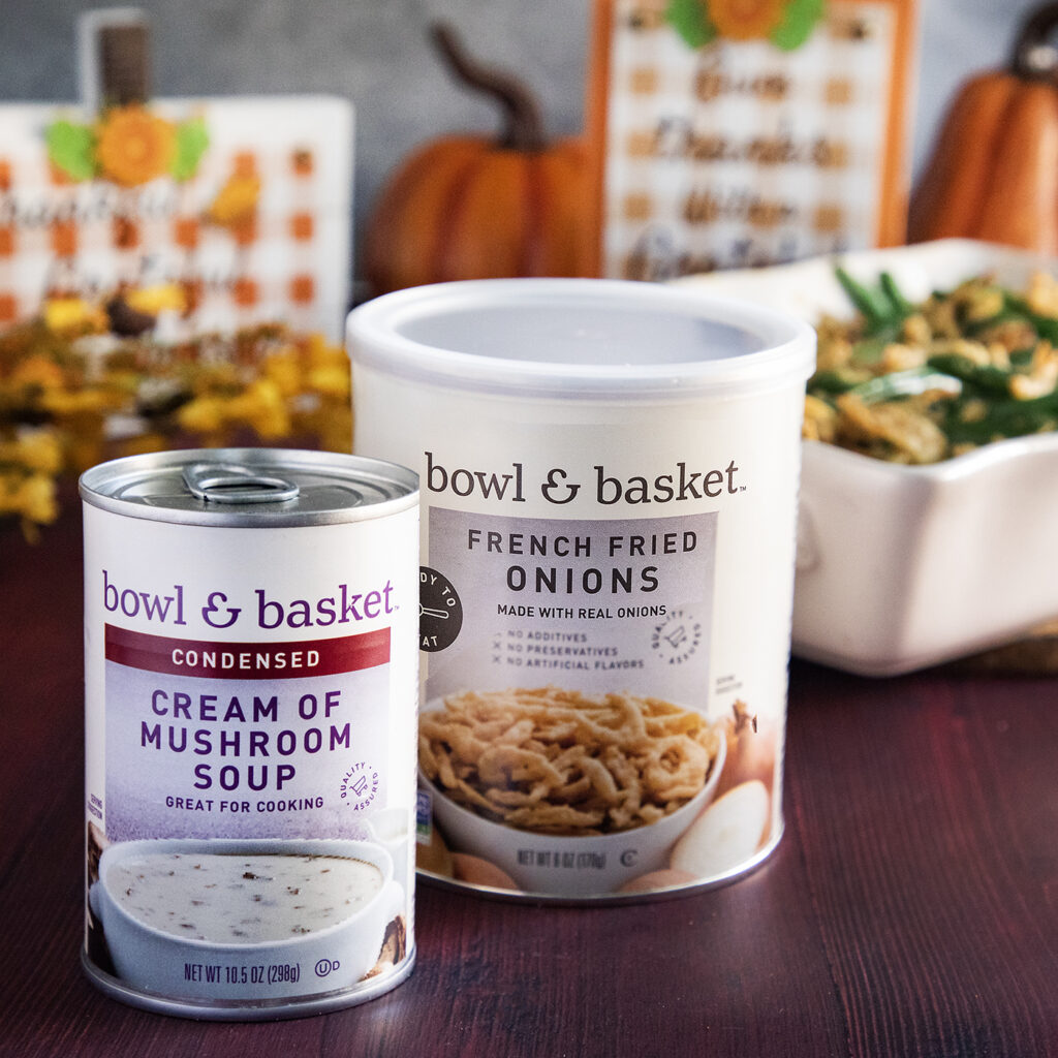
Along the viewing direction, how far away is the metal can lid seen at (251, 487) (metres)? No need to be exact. About 0.45 metres from the camera.
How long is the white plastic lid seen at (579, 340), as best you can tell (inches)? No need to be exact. It's about 4 inches long.
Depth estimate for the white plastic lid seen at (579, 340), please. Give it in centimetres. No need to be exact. That's 50 centimetres.
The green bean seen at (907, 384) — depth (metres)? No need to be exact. About 0.62 metres.
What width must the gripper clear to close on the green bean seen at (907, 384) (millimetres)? Looks like 7 millimetres.
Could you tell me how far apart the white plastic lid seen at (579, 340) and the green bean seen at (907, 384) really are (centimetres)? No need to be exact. The distance is about 16 centimetres.
